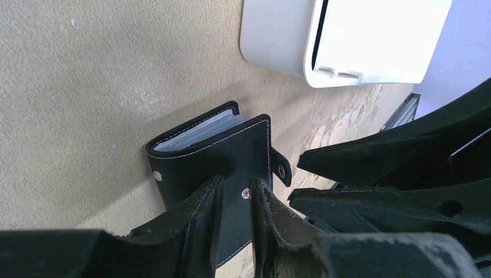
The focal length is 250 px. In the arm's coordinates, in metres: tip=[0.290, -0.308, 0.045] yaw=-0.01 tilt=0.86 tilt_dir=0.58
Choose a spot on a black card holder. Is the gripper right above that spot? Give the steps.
Black card holder: at (235, 156)
Spot straight below the gripper: (226, 175)
Gap right in the picture ≈ 0.006 m
Gap up in the picture ≈ 0.011 m
Picture right, in the arm's axes = (cos(yaw), sin(yaw)) = (cos(-0.01), sin(-0.01)) = (1.000, -0.010)
Picture up, in the arm's axes = (-sin(yaw), cos(yaw)) = (0.010, 1.000)
Move = gap right × picture right + gap up × picture up = 0.006 × (1.000, -0.010) + 0.011 × (0.010, 1.000) = (0.006, 0.011) m
New position = tip + move = (0.290, -0.308) + (0.006, 0.011) = (0.296, -0.297) m
Distance to move = √(0.006² + 0.011²) = 0.013 m
Lined up (within 0.02 m)? 0.013 < 0.02, so yes
